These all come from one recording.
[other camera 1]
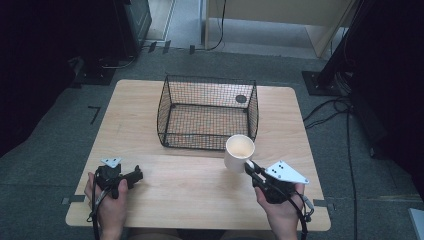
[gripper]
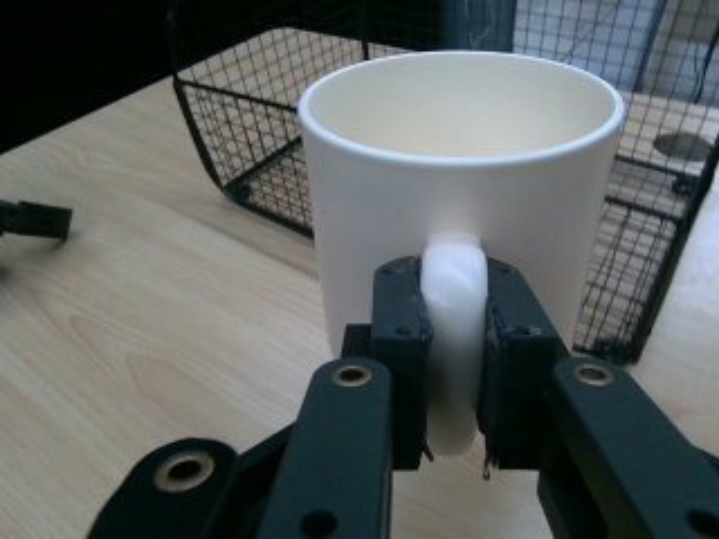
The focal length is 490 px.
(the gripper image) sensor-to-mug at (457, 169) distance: 8.6 centimeters
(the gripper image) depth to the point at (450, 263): 8.2 centimeters
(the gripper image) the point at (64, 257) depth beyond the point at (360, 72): 21.9 centimeters
